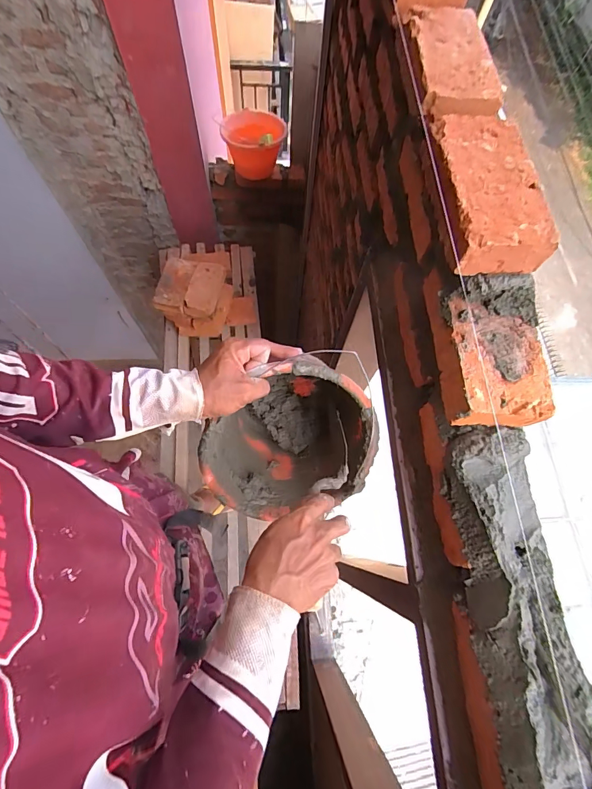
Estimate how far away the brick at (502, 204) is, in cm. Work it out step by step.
Edges: (481, 116), (510, 273)
Actual span ≈ 17.7 cm
Span in the image = √((510 − 481)² + (273 − 116)²) = 160 px
Focal length ≈ 380 px
Distance from the camera = focal length × actual span ÷ span in the image = 380 × 17.7 ÷ 160 = 42.0 cm
